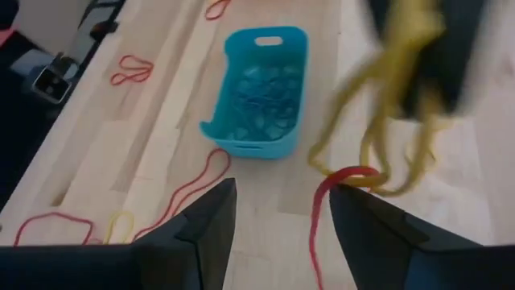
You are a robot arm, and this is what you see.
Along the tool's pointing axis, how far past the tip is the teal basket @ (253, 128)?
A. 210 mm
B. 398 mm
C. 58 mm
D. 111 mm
A
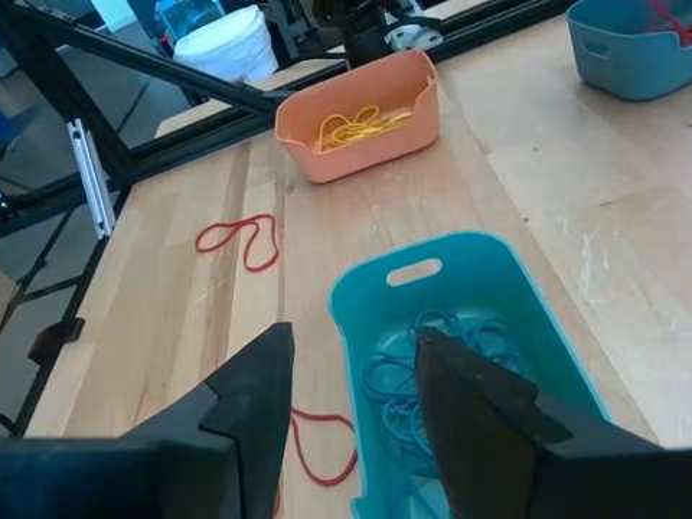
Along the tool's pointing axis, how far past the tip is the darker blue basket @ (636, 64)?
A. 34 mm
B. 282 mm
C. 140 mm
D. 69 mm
B
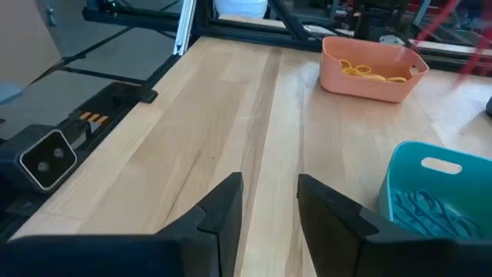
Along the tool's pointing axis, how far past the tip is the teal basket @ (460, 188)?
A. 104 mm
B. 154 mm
A
